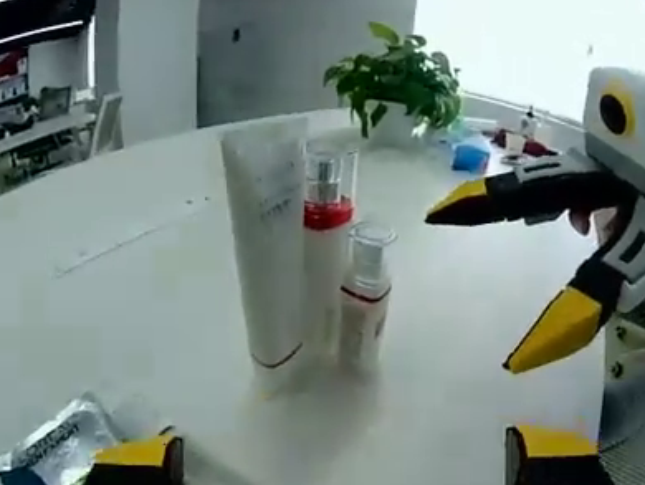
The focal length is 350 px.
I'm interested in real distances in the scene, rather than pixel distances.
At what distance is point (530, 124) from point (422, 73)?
0.719m

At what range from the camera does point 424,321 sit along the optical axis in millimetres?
323

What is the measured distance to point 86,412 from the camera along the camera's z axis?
204mm

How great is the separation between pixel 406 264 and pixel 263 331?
0.806ft

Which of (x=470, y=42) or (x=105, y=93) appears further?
(x=105, y=93)

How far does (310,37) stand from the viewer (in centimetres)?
258.8

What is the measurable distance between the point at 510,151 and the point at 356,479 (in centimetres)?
116.8

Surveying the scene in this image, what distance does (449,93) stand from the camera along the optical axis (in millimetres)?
892

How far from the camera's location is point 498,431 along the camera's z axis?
0.212 m

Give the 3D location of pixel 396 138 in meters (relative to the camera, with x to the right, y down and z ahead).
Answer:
(0.201, -0.293, 0.935)

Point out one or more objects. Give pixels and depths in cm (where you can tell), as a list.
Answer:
- pump bottle (326, 250): 22.8 cm
- white table (23, 307)
- sachet (57, 451)
- small bottle (366, 298): 22.0 cm
- blown-out window (536, 0)

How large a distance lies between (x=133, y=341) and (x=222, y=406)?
11.4 cm

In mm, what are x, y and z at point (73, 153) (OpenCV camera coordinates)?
(-2382, -906, 2669)

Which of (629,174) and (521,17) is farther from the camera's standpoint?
(521,17)

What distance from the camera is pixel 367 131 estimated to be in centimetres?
93.8

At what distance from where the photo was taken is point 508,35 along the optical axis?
1.795 metres

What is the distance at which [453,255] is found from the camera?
0.437 metres

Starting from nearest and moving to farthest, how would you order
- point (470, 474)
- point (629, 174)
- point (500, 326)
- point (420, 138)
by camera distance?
1. point (629, 174)
2. point (470, 474)
3. point (500, 326)
4. point (420, 138)
